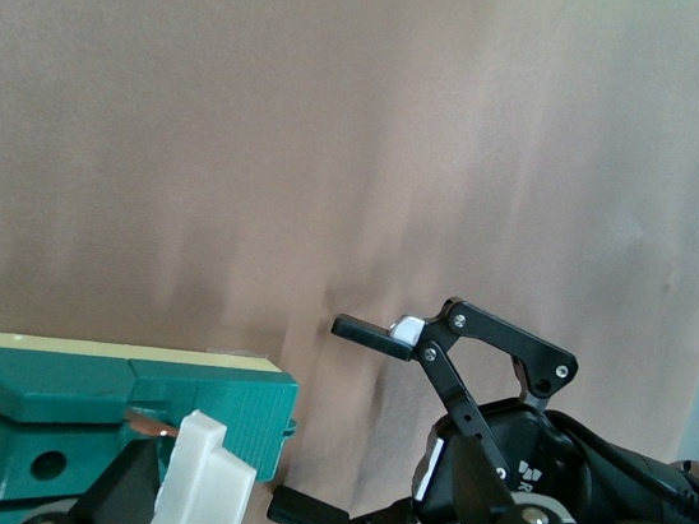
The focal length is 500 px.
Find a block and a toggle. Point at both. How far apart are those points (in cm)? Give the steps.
Block: pixel (96, 409), depth: about 14.2 cm
Toggle: pixel (203, 481), depth: about 13.5 cm
Difference across the image: about 3.8 cm
Depth difference = 14.2 - 13.5 = 0.7 cm
Straight-line distance = sqrt(difference across the image^2 + depth difference^2) = sqrt(3.8^2 + 0.7^2) = 3.9 cm
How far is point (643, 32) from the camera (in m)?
0.357
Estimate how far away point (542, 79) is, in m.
0.301
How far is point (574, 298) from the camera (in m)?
0.376
